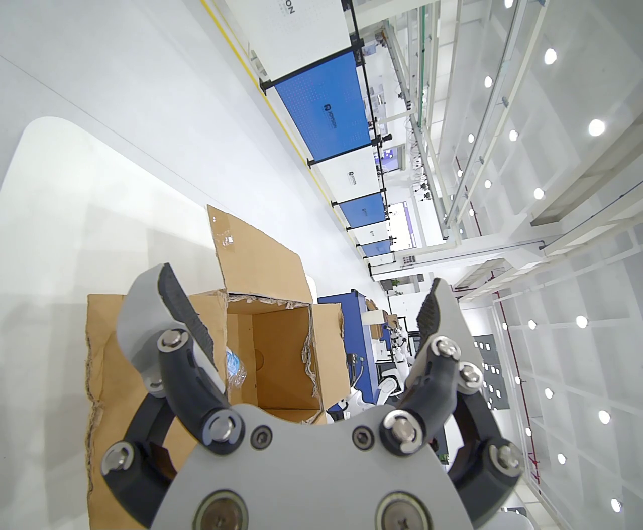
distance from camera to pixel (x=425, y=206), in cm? Around 660.8 cm.
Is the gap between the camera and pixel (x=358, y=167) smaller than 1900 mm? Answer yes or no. No.
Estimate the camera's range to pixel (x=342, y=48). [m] Around 2.292 m.
